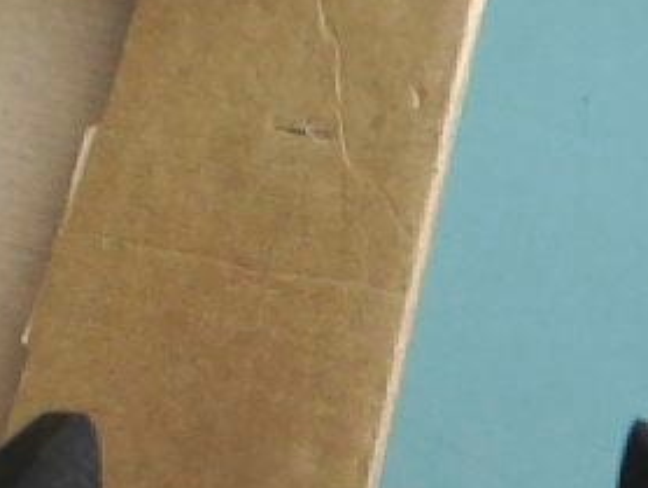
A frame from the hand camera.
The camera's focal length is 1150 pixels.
the surface at <185, 171> depth (m): 0.273
lens-to-surface at <213, 351> distance (m): 0.253
the surface at <166, 447>-the surface at <572, 398> closer to camera: surface at <166, 447>
shallower of the surface at <124, 141> and the surface at <441, 328>: surface at <124, 141>
